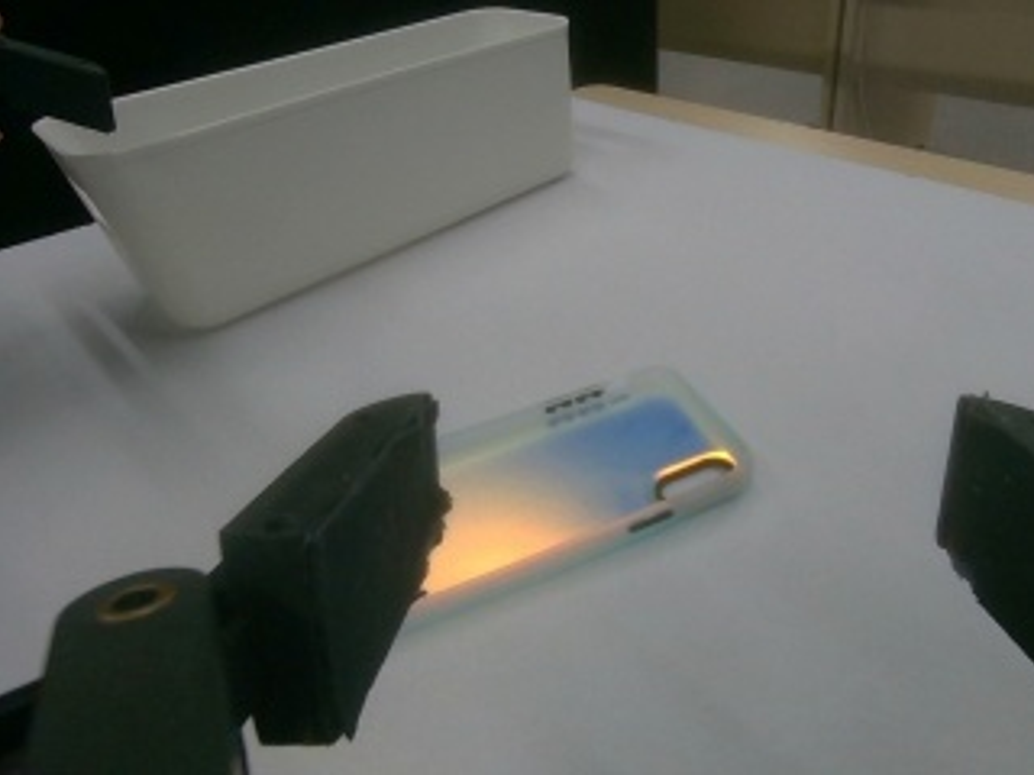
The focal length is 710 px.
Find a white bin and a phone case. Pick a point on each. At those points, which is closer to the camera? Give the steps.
White bin: pixel (285, 166), depth ≈ 33.8 cm
Phone case: pixel (615, 460), depth ≈ 26.3 cm
Depths: 26.3 < 33.8
Answer: phone case
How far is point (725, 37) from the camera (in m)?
1.911
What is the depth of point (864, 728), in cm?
18.0
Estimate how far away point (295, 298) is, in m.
0.373
